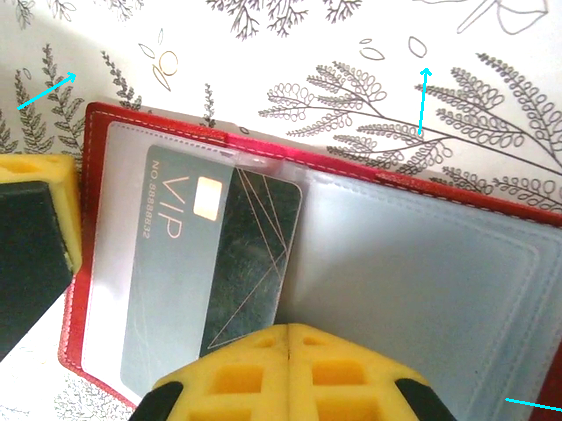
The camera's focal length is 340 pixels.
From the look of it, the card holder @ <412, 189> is 8.3 centimetres from the camera.
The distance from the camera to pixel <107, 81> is 11.6 centimetres.
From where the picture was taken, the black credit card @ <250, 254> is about 9.8 centimetres away.
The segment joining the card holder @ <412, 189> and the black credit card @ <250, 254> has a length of 4.7 centimetres.
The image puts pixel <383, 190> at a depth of 8.5 centimetres.
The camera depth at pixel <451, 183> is 8.1 centimetres.
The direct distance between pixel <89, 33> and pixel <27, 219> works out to 6.9 centimetres.
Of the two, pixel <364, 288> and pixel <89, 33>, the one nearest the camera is pixel <364, 288>.
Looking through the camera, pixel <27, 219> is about 8.9 centimetres away.
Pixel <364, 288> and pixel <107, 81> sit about 10.7 centimetres from each other.
